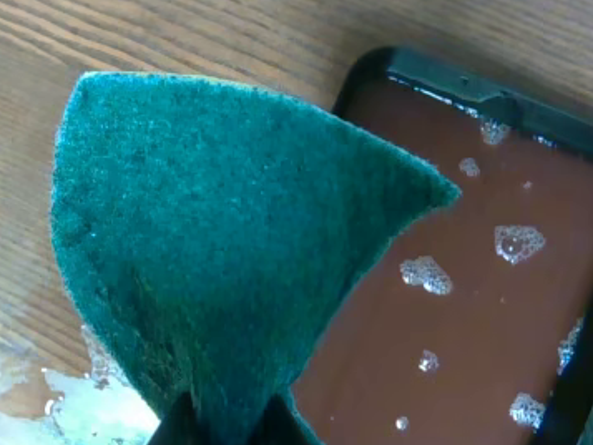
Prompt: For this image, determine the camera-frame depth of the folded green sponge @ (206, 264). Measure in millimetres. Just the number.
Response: 87

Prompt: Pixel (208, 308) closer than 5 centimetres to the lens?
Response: no

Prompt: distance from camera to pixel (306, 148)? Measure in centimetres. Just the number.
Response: 9.1

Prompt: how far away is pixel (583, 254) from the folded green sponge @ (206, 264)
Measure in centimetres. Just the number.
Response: 30.5

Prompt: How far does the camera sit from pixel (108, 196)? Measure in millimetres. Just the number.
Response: 90

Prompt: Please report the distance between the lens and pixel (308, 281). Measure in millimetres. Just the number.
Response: 88

